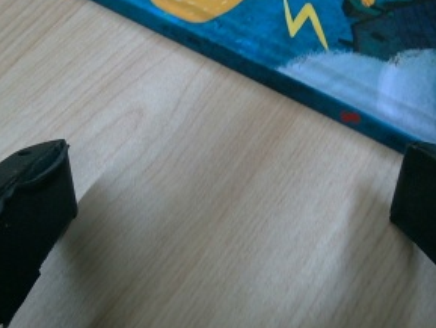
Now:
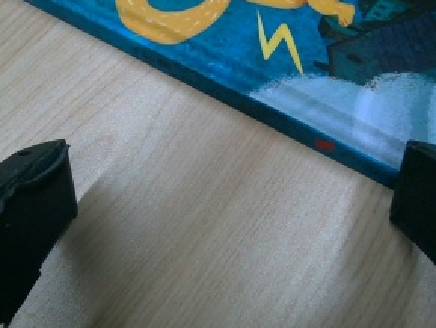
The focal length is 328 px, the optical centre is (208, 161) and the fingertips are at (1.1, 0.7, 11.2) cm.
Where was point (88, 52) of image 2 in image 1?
[116, 30]
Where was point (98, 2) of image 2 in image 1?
out of view
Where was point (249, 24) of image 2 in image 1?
[275, 4]
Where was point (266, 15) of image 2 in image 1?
out of view
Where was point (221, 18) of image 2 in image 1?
out of view
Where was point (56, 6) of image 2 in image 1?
out of view
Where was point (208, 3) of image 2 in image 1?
out of view
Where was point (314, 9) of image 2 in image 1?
out of view
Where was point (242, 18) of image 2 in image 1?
out of view
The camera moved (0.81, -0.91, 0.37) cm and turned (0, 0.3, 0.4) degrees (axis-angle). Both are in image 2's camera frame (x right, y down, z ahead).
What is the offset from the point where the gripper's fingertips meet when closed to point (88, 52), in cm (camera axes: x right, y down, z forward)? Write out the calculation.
In image 1: (116, 30)
Lens distortion: small
Without the rotation = (116, 30) rotated by (0, -0.3, -0.4) degrees = (113, 30)
Shift in x = 113 - 88 = 25 px
Pixels from centre = 113 - 208 = -95 px
Depth = (focal length * move right - pixels from centre * move ahead) / shift = (328 * 0.81 - (-95) * 0.37) / 25 = (265.68 - (-35.15)) / 25 = 300.83 / 25 = 12.0 cm
Right of the camera = (x - centre x) * depth / focal length = (88 - 208) * 12.0 / 328 = -4.4 cm
Down from the camera = (y - centre y) * depth / focal length = (52 - 161) * 12.0 / 328 = -4.0 cm
From the fingertips = (right, down, depth) - fingertips = (-4.4, -4.0, 12.0) - (1.1, 0.7, 11.2) = (-5.5, -4.7, 0.8) cm
Between the fingers? no
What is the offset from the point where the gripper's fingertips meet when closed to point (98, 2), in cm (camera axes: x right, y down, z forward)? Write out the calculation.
In image 1: out of view, so can't triangulate
Depth by eye ~ 12.1 cm
Right of the camera = (x - centre x) * depth / focal length = (98 - 208) * 12.1 / 328 = -4.1 cm
Down from the camera = (y - centre y) * depth / focal length = (2 - 161) * 12.1 / 328 = -5.9 cm
From the fingertips = (right, down, depth) - fingertips = (-4.1, -5.9, 12.1) - (1.1, 0.7, 11.2) = (-5.2, -6.6, 0.9) cm
Between the fingers? no
